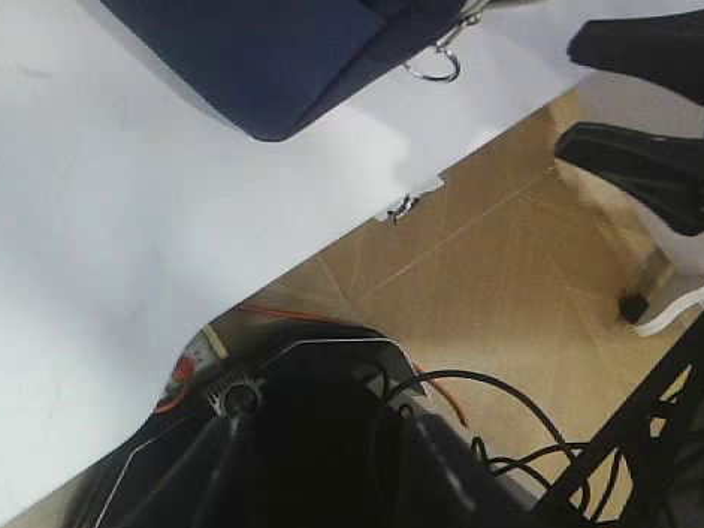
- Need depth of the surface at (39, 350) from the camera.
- About 314 mm
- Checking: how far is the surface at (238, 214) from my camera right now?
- About 356 mm
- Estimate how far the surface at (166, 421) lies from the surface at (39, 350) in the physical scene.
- About 650 mm
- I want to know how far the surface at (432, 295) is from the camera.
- About 1246 mm
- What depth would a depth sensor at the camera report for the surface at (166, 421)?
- About 935 mm
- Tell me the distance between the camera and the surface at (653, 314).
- About 1372 mm
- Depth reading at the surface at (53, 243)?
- About 319 mm
